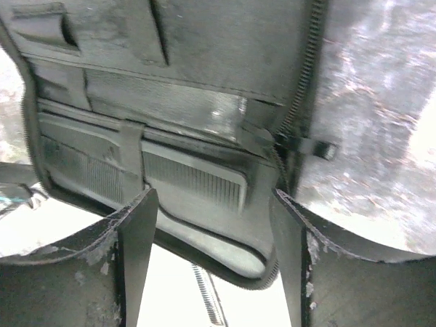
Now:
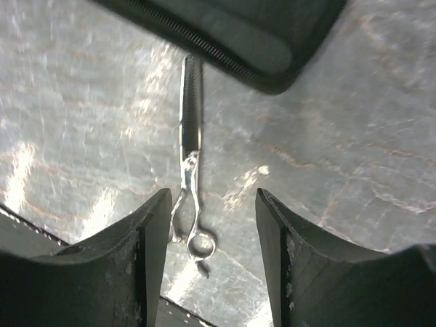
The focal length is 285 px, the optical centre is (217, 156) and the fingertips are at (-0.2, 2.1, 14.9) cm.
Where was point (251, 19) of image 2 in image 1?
[221, 235]
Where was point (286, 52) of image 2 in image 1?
[258, 260]
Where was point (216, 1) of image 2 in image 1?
[187, 221]
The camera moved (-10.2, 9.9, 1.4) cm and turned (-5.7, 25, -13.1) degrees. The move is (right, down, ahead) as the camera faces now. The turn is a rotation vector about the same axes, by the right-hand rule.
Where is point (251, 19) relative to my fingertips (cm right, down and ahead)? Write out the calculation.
Match in image 1: (221, 235)
Lens distortion: small
Corrected for the turn = (221, 235) rotated by (5.7, -25, 13.1) degrees = (74, 195)
Shift in x = 74 − 251 = -177 px
Pixels from centre = 74 − 217 = -143 px
Depth = (focal length × move right − pixels from centre × move ahead) / shift = (285 × (-10.2) − (-143) × 1.4) / (-177) = (-2907 − (-200.2)) / (-177) = -2706.8 / (-177) = 15.3 cm
Right of the camera = (x − centre x) × depth / focal length = (251 − 217) × 15.3 / 285 = 1.8 cm
Down from the camera = (y − centre y) × depth / focal length = (19 − 156) × 15.3 / 285 = -7.4 cm
From the fingertips = (right, down, depth) − fingertips = (1.8, -7.4, 15.3) − (-0.2, 2.1, 14.9) = (2.0, -9.5, 0.4) cm
Between the fingers? no
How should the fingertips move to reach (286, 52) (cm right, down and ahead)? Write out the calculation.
Match in image 1: (258, 260)
Lens distortion: small
Corrected for the turn = (258, 260) rotated by (5.7, -25, 13.1) degrees = (110, 225)
Shift in x = 110 − 286 = -176 px
Pixels from centre = 110 − 217 = -107 px
Depth = (focal length × move right − pixels from centre × move ahead) / shift = (285 × (-10.2) − (-107) × 1.4) / (-176) = (-2907 − (-149.8)) / (-176) = -2757.2 / (-176) = 15.7 cm
Right of the camera = (x − centre x) × depth / focal length = (286 − 217) × 15.7 / 285 = 3.8 cm
Down from the camera = (y − centre y) × depth / focal length = (52 − 156) × 15.7 / 285 = -5.7 cm
From the fingertips = (right, down, depth) − fingertips = (3.8, -5.7, 15.7) − (-0.2, 2.1, 14.9) = (4.0, -7.8, 0.8) cm
Between the fingers? no
